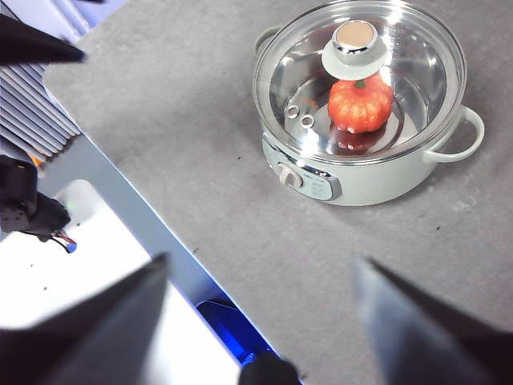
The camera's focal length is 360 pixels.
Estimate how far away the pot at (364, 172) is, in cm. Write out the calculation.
Actual size ≈ 23.4 cm
Edge pixels: (261, 129), (466, 70)
Apparent size = √((466 − 261)² + (129 − 70)²) = 213 px
Distance = focal length × actual size ÷ apparent size = 360 × 23.4 ÷ 213 = 39.5 cm
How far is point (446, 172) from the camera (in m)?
0.495
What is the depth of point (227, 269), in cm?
50.0
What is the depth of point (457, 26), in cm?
59.2
